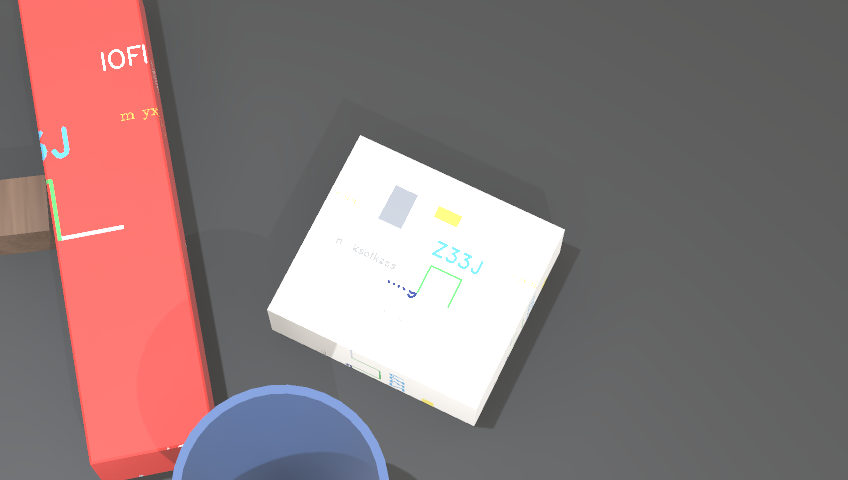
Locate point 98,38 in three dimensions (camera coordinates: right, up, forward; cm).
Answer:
(-12.3, 7.6, 76.9)

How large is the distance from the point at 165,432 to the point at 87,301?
0.187 feet

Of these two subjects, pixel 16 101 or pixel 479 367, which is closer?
pixel 479 367

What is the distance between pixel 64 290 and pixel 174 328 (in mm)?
43

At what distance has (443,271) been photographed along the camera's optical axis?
0.749m

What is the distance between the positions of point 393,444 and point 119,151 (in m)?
0.149

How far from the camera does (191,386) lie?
2.389ft

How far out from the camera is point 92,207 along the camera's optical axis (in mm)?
749

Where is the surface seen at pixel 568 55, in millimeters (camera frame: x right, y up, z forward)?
(57, 73, 807)

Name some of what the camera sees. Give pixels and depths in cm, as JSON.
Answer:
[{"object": "box", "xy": [416, 279], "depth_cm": 74.8}]

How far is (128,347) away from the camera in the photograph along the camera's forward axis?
73.2cm

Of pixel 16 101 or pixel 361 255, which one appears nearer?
pixel 361 255

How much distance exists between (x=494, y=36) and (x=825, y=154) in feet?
0.452

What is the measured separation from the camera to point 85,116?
0.760 m

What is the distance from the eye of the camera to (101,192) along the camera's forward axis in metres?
0.750

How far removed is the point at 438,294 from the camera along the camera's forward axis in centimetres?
74.7

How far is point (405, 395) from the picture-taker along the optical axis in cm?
76.5

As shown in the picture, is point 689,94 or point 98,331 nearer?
point 98,331
